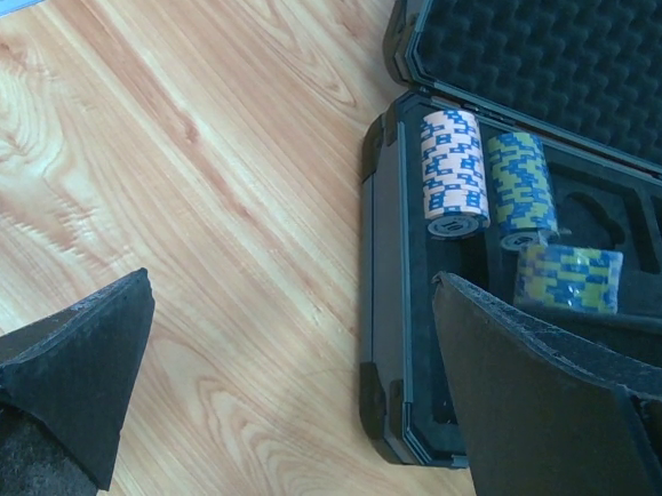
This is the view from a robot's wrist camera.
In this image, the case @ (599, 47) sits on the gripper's right.
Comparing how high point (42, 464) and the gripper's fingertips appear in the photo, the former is lower.
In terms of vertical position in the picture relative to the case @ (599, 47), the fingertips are further down.
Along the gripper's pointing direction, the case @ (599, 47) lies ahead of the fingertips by 252 mm.
